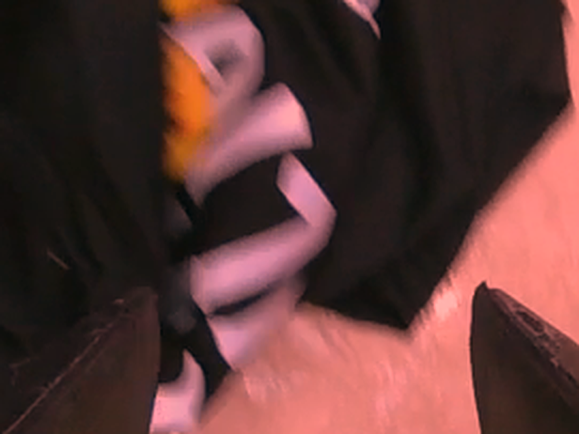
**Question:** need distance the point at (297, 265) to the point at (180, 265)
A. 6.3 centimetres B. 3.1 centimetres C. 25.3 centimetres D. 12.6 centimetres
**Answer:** B

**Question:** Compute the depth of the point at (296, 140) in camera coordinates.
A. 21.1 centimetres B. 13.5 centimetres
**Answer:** A

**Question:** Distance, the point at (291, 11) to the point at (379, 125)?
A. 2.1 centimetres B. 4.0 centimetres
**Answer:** B

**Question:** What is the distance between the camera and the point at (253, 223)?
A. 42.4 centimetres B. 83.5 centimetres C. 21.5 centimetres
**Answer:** C

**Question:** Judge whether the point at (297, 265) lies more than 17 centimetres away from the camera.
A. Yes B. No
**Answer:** A

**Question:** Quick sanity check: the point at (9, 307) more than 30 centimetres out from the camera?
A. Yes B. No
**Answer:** B

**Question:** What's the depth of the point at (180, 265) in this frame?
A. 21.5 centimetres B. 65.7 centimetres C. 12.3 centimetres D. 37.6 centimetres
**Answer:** A

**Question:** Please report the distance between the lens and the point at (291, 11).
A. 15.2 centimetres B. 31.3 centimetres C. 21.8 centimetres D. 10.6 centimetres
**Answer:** C

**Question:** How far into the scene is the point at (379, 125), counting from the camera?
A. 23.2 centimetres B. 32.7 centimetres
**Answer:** A

